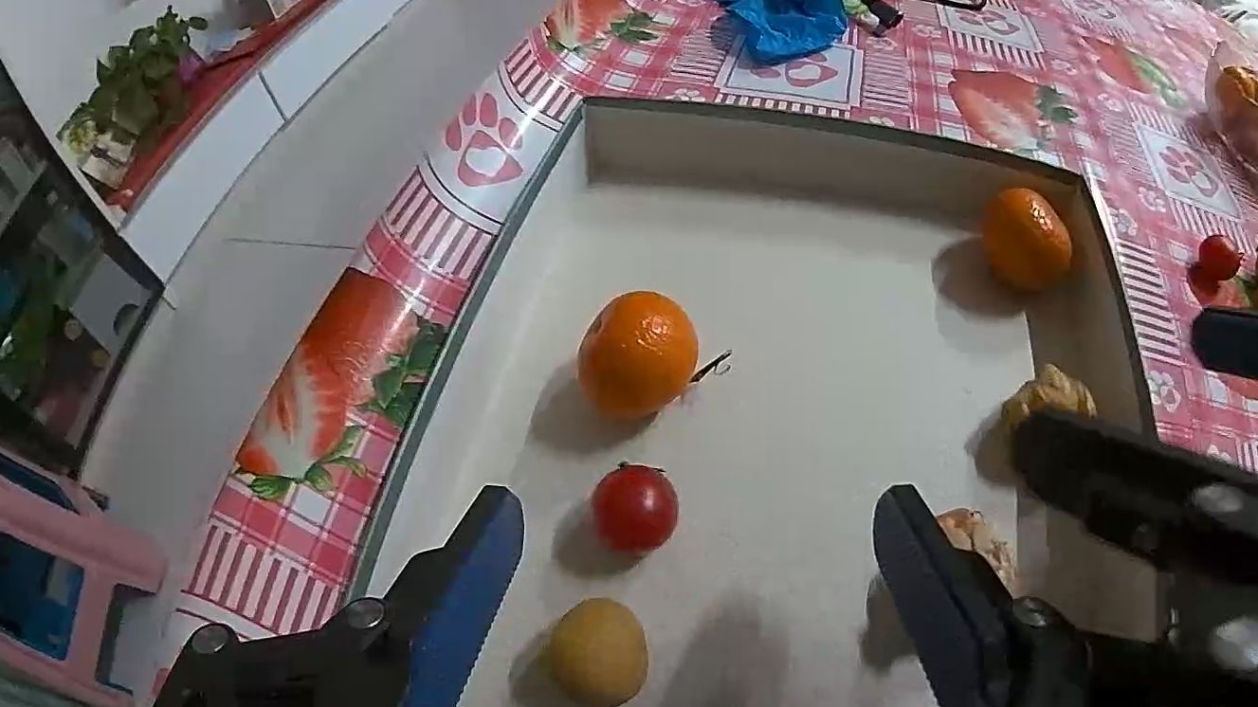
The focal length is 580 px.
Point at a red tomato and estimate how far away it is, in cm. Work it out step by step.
Pixel: (633, 509)
Opposite edges: (597, 537), (671, 482)
Size in pixels = √((671 - 597)² + (537 - 482)²) = 92 px
Real size ≈ 2.3 cm
Distance = focal length · real size / size in pixels = 580 · 2.3 / 92 = 14.5 cm
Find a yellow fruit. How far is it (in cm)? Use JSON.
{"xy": [595, 648], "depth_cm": 11.7}
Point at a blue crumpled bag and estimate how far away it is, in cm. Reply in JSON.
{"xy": [778, 2], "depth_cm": 30.8}
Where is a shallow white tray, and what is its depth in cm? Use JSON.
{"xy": [807, 144], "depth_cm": 21.0}
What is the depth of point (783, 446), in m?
0.168
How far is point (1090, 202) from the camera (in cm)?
17.8
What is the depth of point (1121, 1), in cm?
38.0
